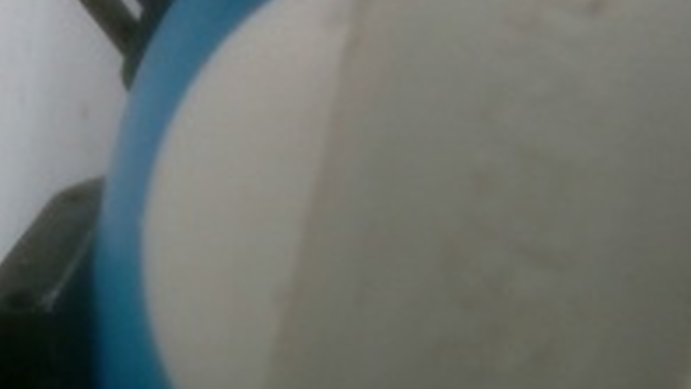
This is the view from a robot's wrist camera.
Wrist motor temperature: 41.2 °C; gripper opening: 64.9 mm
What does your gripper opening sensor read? My gripper opening reads 64.9 mm.
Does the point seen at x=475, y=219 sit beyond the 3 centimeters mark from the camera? Yes.
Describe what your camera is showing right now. The view is a blurry close-up, mostly filled by a pale, greyish-white surface with a curved blue rim along its left side. Part of that surface is lighter and the rest is a duller grey-beige. Dark shapes and a patch of light background show at the left edge.
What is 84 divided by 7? 12
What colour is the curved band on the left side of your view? The curved band is blue.
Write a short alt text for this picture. Blurry close-up of a pale surface with a curved, coloured rim, and dark shapes at the left edge.
